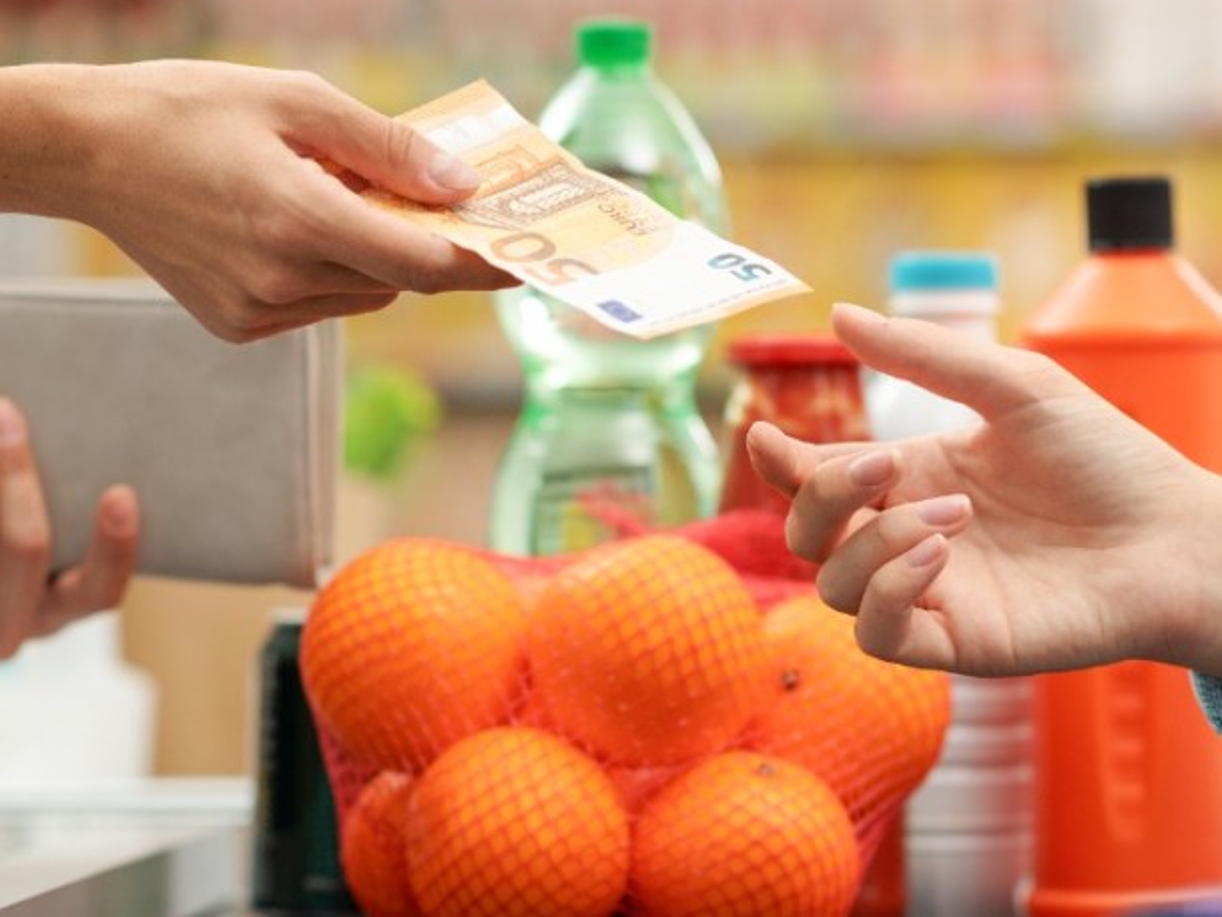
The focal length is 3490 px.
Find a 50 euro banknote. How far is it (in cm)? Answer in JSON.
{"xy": [580, 225], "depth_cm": 105.8}
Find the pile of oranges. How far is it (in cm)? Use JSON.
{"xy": [608, 751], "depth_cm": 109.9}
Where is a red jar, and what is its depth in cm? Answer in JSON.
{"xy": [817, 418], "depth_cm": 118.8}
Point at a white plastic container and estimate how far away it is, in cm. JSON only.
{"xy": [984, 713], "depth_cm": 124.8}
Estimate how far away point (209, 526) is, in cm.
125.3
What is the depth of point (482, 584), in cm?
111.6
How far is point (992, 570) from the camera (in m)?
1.066
